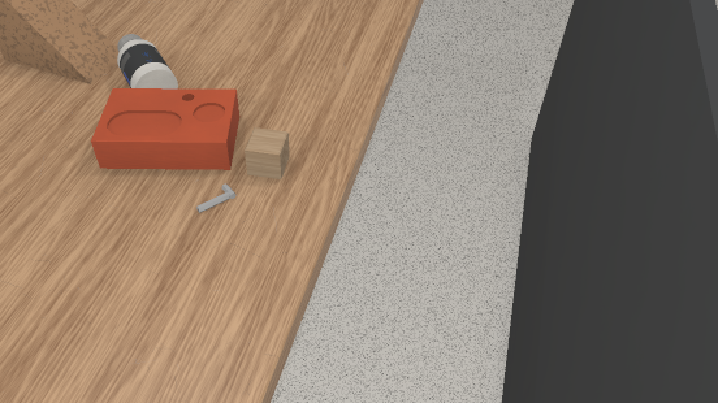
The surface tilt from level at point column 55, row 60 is 89°.
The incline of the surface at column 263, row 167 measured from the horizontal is 90°.
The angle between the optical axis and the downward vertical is 44°.
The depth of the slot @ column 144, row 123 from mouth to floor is 0.003 metres.
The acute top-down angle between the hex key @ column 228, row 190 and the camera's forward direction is 50°.
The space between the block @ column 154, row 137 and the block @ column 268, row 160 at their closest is 0.018 metres.
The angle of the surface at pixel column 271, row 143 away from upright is 90°.
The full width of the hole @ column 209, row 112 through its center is 0.031 metres.
